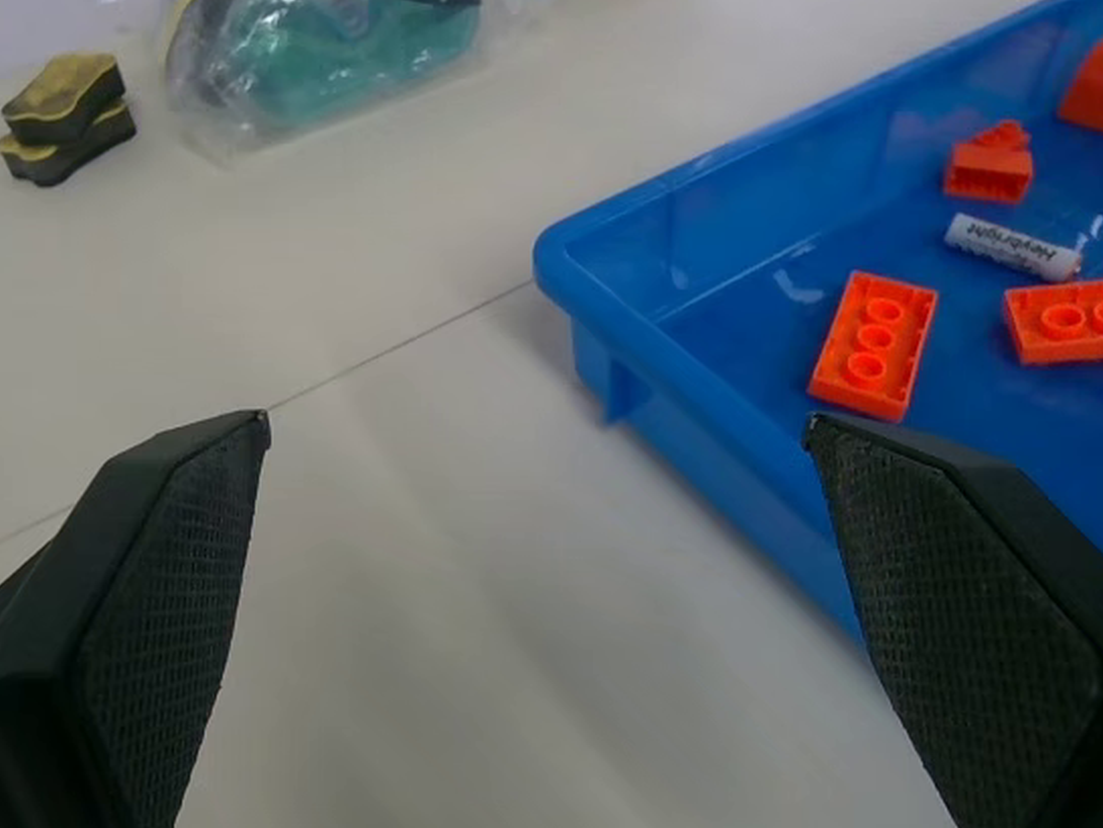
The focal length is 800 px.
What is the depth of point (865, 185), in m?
0.321
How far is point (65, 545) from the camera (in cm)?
6.6
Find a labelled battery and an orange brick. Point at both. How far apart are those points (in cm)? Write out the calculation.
Labelled battery: pixel (1006, 247), depth ~ 29.3 cm
Orange brick: pixel (867, 365), depth ~ 25.7 cm
Offset in the image plane ~ 8.4 cm
Depth offset = 29.3 - 25.7 = 3.6 cm
Straight-line distance = sqrt(offset in the image plane**2 + depth offset**2) = sqrt(8.4**2 + 3.6**2) = 9.1 cm
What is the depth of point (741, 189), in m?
0.280
